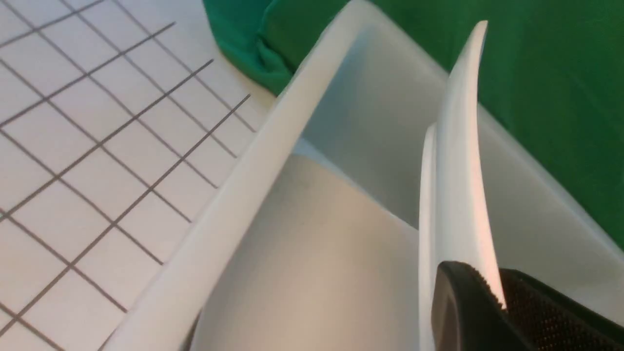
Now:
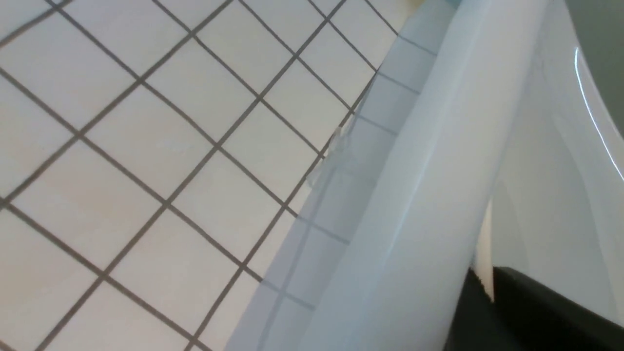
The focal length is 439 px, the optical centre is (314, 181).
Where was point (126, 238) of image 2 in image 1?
[32, 294]
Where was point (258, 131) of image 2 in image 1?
[146, 214]
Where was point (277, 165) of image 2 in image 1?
[160, 240]
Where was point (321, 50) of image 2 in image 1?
[204, 155]
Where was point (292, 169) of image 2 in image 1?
[173, 243]
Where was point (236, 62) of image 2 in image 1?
[132, 164]
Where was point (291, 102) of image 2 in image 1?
[175, 193]
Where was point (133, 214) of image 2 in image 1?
[40, 275]
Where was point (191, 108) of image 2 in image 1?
[93, 198]
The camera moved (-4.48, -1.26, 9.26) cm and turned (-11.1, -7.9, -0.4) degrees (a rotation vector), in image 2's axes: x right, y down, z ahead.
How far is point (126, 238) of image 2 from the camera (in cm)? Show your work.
Same point in image 1: (32, 294)
Lens distortion: small
With the camera's turn undone = (32, 294) rotated by (11.1, 7.9, 0.4) degrees = (117, 200)
Shift in y = 200 - 238 = -38 px
Pixels from centre = 200 - 181 = 19 px
Depth = (focal length × move down - pixels from centre × move ahead) / shift = (439 × (-1.26) - 19 × 9.26) / (-38) = (-553.14 - 175.94) / (-38) = -729.08 / (-38) = 19.2 cm
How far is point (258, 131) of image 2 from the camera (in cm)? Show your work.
Same point in image 1: (146, 214)
Lens distortion: small
With the camera's turn undone = (146, 214) rotated by (11.1, 7.9, 0.4) degrees = (212, 128)
Shift in x = 212 - 258 = -46 px
Pixels from centre = 212 - 314 = -102 px
Depth = (focal length × move right - pixels from centre × move ahead) / shift = (439 × (-4.48) - (-102) × 9.26) / (-46) = (-1966.72 - (-944.52)) / (-46) = -1022.2 / (-46) = 22.2 cm
